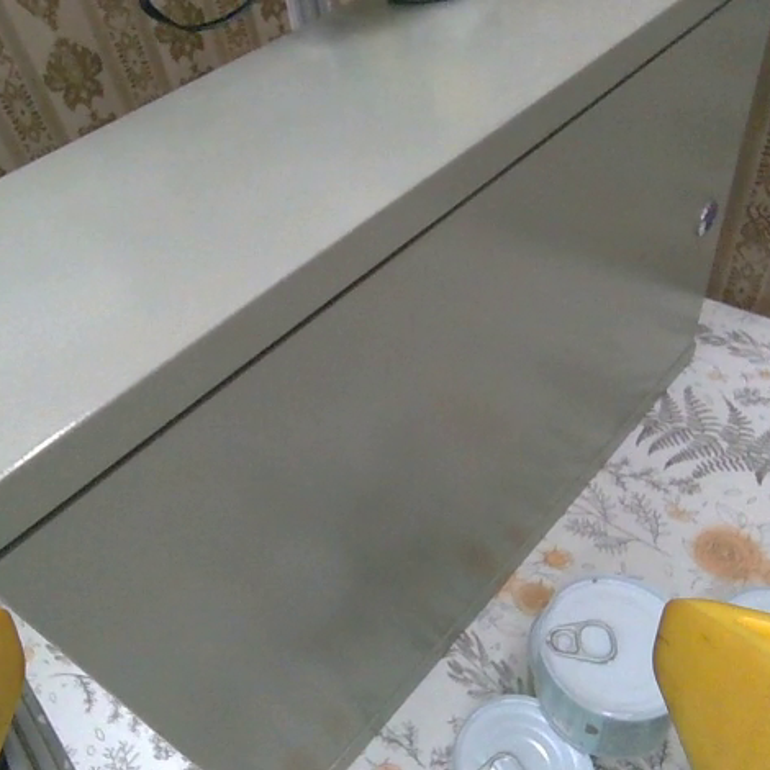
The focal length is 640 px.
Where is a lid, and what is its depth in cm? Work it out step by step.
Pixel: (597, 629)
Edges: (597, 579), (599, 713)
Size in pixels = sqrt((599 - 597)^2 + (713 - 579)^2) = 134 px
Real size ≈ 6.9 cm
Distance = focal length * real size / size in pixels = 640 * 6.9 / 134 = 33.0 cm
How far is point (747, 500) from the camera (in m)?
0.490
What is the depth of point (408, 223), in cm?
23.4
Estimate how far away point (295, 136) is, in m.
0.283
